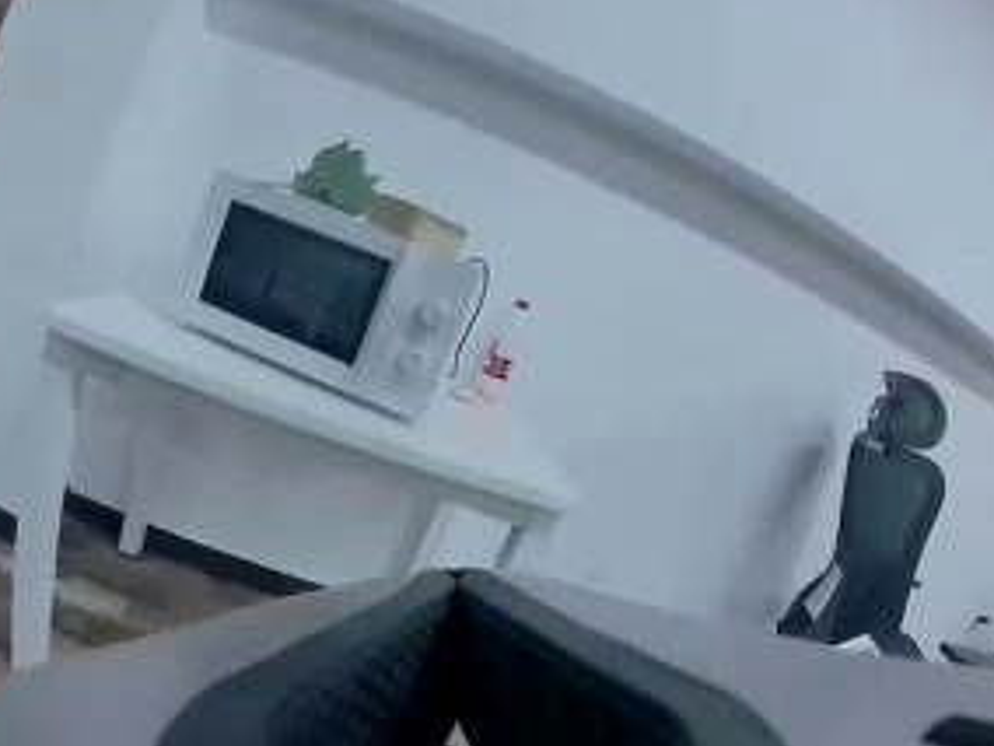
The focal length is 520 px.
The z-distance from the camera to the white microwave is 29 in.
